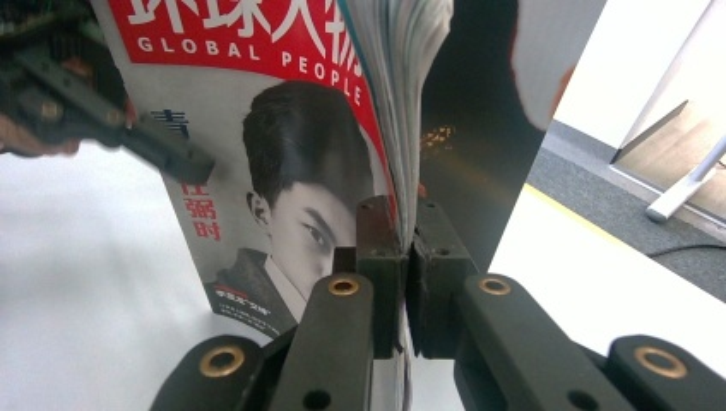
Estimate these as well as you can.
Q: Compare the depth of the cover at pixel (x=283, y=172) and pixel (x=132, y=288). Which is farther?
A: pixel (x=132, y=288)
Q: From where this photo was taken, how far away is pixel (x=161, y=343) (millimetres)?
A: about 289 millimetres
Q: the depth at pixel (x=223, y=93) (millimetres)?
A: about 168 millimetres
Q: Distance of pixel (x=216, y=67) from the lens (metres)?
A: about 0.161 metres
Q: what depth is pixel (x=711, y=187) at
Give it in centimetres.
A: about 156.9 centimetres
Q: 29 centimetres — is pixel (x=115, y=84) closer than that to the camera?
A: yes
